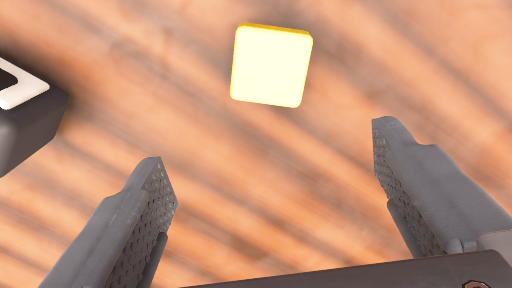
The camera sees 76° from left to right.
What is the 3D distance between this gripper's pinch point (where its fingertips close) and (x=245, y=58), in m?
0.089

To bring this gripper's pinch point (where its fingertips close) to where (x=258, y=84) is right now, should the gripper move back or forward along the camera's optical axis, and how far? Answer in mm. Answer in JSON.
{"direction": "forward", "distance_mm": 68}

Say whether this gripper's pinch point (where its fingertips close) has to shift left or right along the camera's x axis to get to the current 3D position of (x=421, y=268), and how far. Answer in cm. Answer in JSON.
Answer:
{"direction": "right", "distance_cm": 2.5}

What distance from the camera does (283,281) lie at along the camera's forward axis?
0.063m

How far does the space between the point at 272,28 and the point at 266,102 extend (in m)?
0.048

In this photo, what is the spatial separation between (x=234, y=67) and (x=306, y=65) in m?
0.047

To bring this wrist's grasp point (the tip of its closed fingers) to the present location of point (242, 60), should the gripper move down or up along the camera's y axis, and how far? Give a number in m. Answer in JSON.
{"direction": "up", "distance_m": 0.063}

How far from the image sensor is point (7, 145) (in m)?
0.199

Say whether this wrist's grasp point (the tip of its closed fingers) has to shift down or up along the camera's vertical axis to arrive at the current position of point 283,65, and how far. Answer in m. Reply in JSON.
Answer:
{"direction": "up", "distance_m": 0.060}

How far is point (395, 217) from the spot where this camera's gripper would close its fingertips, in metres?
0.059

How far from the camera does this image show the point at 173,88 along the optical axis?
0.820ft

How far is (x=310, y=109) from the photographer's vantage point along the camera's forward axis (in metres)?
0.254

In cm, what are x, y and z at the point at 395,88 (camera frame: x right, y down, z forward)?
(10.3, -4.1, 24.5)

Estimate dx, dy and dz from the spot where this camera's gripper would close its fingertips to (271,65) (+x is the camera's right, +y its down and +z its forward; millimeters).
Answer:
(5, -60, 62)

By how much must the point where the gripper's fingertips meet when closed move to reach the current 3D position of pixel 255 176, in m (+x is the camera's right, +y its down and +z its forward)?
(-0.006, 0.019, 0.129)

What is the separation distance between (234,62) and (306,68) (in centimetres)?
4.7

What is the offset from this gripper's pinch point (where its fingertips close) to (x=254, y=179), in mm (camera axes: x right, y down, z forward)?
(-7, 21, 131)

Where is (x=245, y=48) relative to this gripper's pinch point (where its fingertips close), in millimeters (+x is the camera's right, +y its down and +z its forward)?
(-12, -70, 57)

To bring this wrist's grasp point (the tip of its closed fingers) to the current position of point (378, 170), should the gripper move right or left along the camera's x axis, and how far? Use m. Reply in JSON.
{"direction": "right", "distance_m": 0.048}

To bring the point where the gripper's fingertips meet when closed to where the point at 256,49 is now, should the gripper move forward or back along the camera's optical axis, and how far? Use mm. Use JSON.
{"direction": "forward", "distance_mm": 57}
